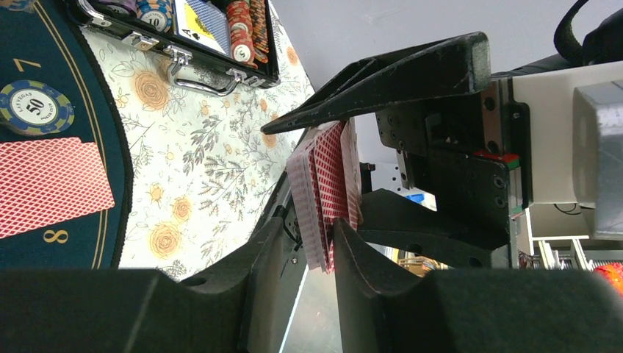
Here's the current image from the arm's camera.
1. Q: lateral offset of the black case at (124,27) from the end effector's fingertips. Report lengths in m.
0.182 to the left
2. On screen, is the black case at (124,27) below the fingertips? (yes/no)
no
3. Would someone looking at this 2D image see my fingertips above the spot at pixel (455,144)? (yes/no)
no
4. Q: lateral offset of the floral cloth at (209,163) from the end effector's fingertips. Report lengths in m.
0.137 to the left
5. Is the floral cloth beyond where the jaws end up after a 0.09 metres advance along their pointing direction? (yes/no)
yes
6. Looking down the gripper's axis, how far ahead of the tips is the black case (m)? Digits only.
0.227
